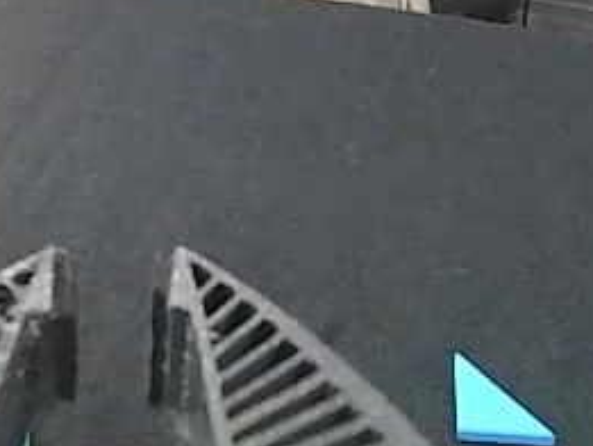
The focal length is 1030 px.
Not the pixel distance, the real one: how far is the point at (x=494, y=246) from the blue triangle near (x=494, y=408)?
approx. 7.5 cm
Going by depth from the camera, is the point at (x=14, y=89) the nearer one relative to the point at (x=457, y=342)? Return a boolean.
false
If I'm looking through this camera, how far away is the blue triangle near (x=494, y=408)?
approx. 42.0 cm
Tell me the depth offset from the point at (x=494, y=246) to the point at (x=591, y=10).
approx. 88.7 cm
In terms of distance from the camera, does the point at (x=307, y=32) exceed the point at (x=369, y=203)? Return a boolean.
true
